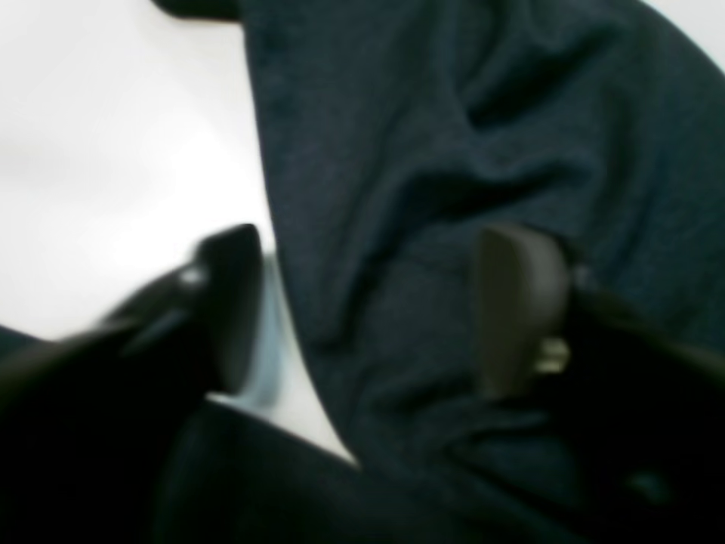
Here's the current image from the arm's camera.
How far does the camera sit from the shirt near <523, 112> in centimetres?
11.8 centimetres

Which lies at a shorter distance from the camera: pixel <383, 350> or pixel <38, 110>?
pixel <383, 350>

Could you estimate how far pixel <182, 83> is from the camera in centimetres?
13.1 centimetres

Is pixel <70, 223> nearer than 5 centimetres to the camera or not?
no

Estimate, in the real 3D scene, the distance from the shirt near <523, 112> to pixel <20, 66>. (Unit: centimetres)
15.8 centimetres

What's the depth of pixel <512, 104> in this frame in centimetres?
11.8 centimetres

